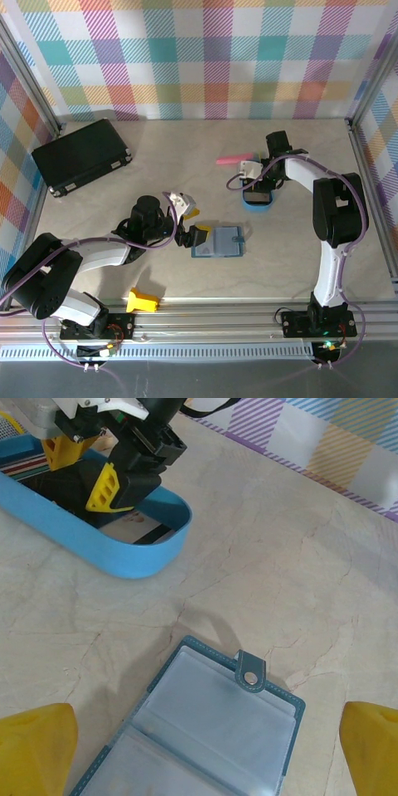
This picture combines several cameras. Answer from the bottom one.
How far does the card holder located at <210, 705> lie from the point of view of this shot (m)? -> 0.214 m
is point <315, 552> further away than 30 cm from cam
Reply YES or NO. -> YES
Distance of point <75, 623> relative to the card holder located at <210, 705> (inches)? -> 4.5 in
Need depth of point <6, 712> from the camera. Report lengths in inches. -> 7.3 in
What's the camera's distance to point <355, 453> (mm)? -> 580 mm
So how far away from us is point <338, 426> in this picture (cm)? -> 57.0 cm
